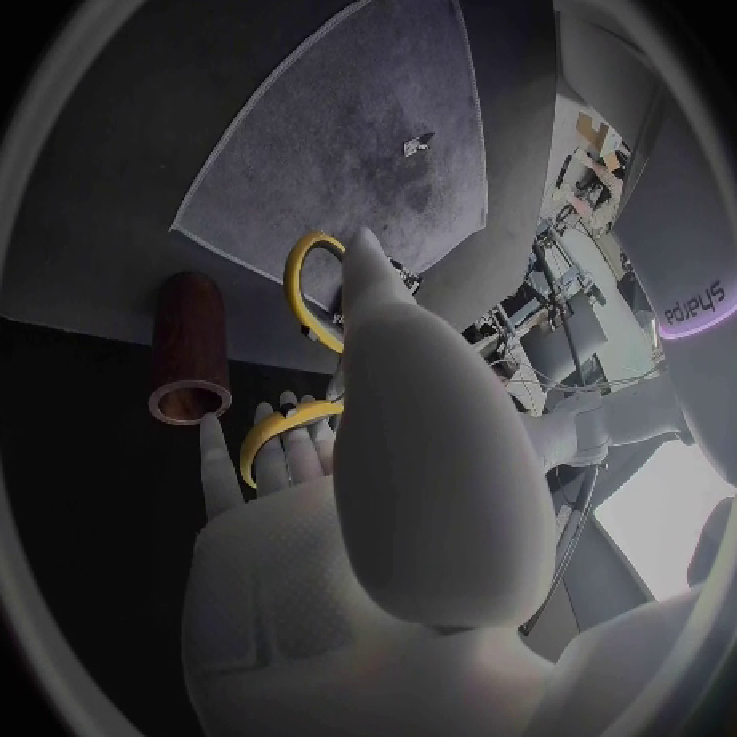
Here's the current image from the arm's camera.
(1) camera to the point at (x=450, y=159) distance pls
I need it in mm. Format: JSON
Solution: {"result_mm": 207}
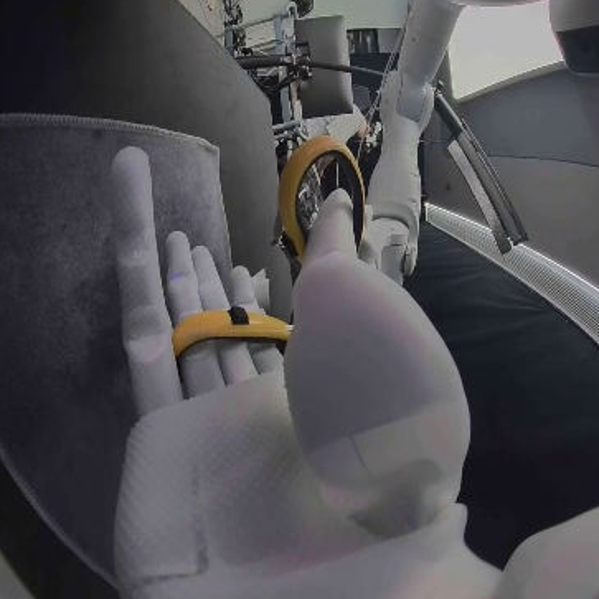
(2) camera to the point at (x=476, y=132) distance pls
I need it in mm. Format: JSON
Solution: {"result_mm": 1385}
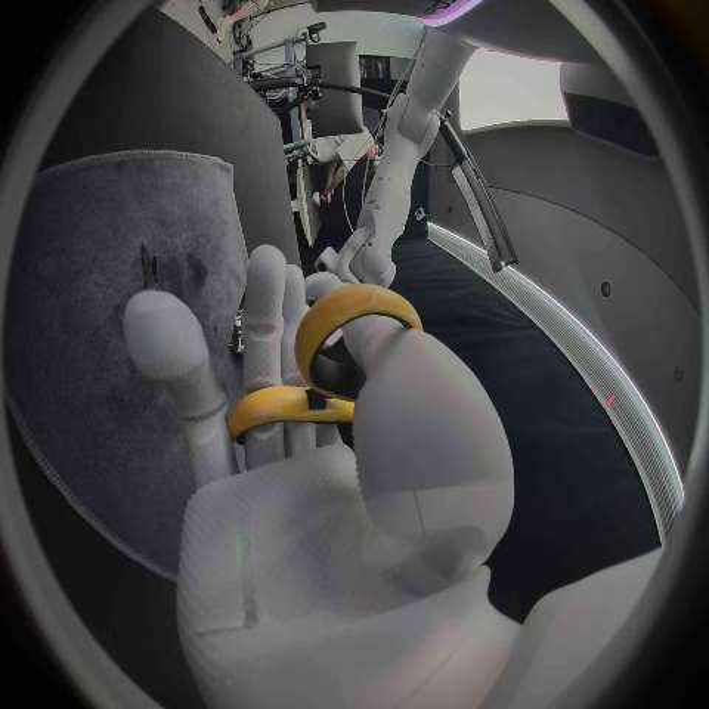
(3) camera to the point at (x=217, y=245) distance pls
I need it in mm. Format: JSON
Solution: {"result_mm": 208}
